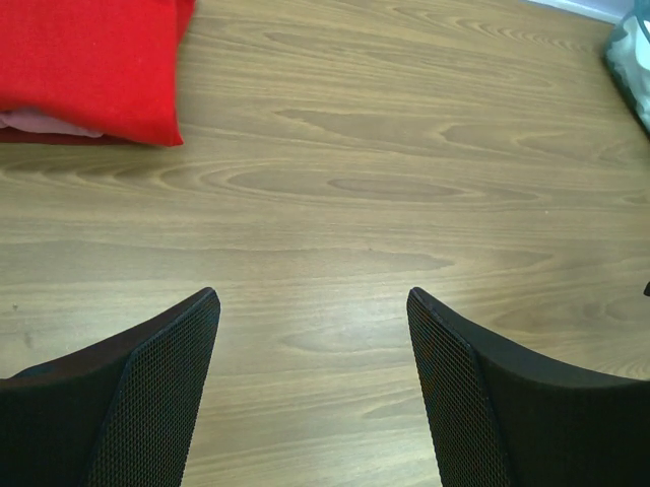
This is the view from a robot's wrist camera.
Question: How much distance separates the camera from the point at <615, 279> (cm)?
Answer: It's 47 centimeters away.

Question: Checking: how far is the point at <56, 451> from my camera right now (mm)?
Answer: Around 63 millimeters.

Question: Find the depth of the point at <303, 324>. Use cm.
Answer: I'd say 34 centimeters.

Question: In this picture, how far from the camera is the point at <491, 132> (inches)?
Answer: Looks like 19 inches.

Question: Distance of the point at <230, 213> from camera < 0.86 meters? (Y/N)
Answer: Y

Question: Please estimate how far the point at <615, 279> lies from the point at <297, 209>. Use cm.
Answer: About 39 centimeters.

